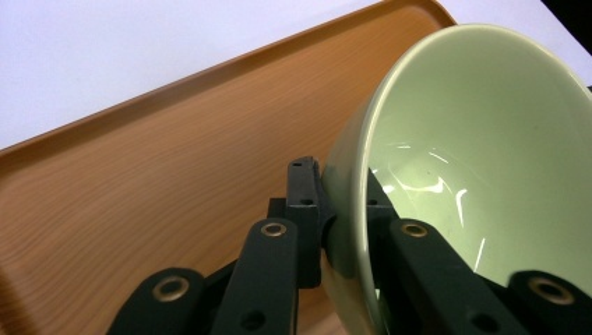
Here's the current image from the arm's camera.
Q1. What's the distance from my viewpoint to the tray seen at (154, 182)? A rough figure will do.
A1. approximately 0.17 meters

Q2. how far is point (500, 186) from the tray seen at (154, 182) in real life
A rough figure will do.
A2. approximately 0.19 meters

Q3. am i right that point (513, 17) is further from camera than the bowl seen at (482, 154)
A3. yes

